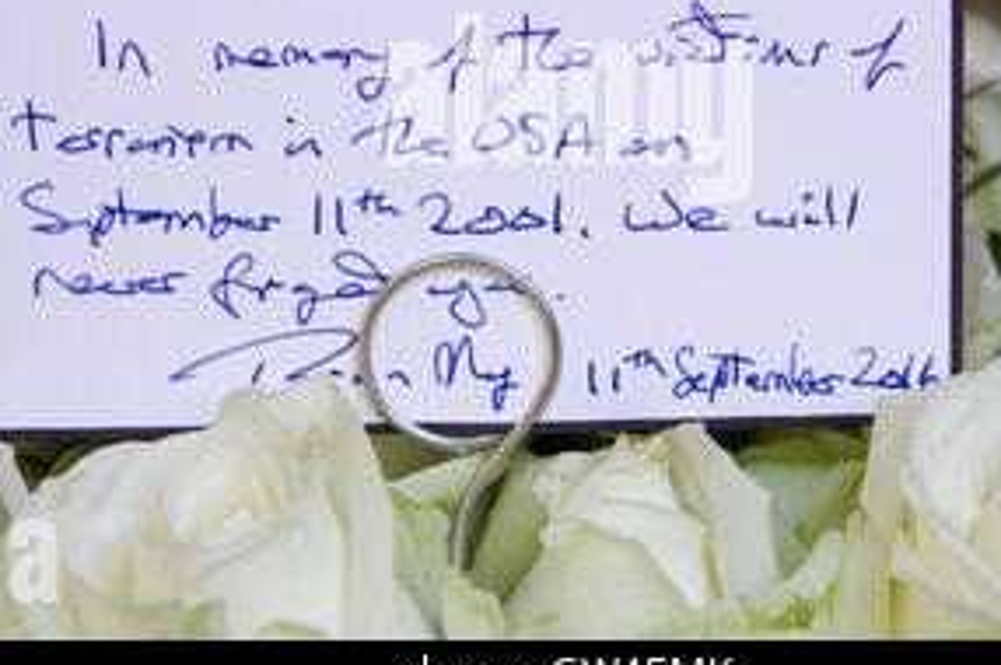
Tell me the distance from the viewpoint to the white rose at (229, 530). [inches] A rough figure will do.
Its depth is about 14 in.
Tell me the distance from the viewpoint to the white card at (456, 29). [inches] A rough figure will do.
Its depth is about 16 in.
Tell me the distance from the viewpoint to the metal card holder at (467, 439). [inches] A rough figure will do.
Its depth is about 16 in.
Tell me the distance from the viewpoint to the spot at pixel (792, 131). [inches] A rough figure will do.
Its depth is about 16 in.
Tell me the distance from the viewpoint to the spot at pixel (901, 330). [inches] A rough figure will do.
Its depth is about 16 in.
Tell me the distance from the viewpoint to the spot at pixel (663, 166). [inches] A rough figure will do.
Its depth is about 16 in.
